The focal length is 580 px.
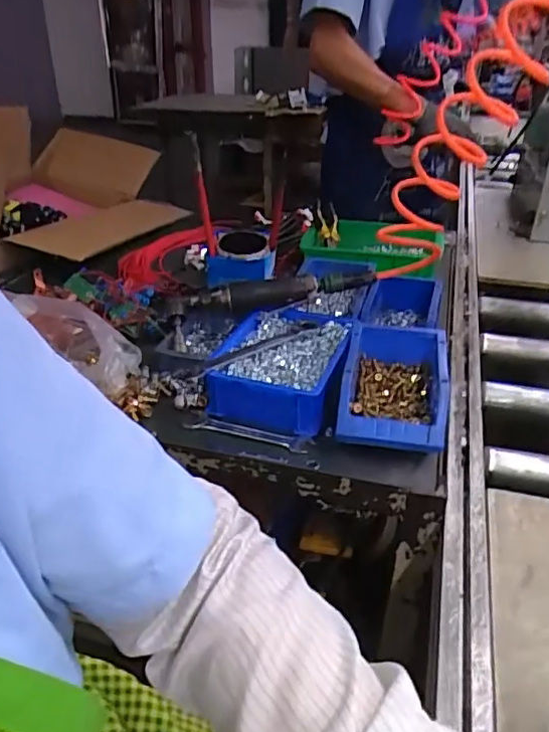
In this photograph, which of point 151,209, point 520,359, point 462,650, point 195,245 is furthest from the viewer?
point 151,209

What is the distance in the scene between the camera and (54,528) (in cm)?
25.2

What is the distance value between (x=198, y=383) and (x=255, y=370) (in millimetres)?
74

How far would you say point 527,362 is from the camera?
35.06 inches

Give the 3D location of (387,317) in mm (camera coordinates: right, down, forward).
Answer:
(168, -72, 859)

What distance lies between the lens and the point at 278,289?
0.778 m

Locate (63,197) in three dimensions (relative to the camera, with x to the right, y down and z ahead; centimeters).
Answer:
(-51.8, -41.4, 142.5)

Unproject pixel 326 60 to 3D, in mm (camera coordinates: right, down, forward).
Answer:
(98, -579, 1101)

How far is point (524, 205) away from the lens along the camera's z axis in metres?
1.244

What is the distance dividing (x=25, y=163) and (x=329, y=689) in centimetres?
158.7

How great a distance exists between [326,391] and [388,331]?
0.108m

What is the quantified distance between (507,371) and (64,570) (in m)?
0.792

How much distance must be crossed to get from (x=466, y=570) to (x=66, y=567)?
0.384 metres

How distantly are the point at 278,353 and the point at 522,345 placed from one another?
0.412 m

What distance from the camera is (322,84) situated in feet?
3.946

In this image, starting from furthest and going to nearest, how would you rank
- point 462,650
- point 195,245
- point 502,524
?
point 195,245, point 502,524, point 462,650

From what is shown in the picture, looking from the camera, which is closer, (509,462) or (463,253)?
(509,462)

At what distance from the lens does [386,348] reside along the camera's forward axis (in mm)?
727

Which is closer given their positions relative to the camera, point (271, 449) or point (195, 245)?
point (271, 449)

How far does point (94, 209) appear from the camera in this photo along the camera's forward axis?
141.6 cm

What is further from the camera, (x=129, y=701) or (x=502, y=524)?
(x=502, y=524)

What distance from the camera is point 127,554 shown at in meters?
0.274

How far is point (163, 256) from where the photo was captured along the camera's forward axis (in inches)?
43.58
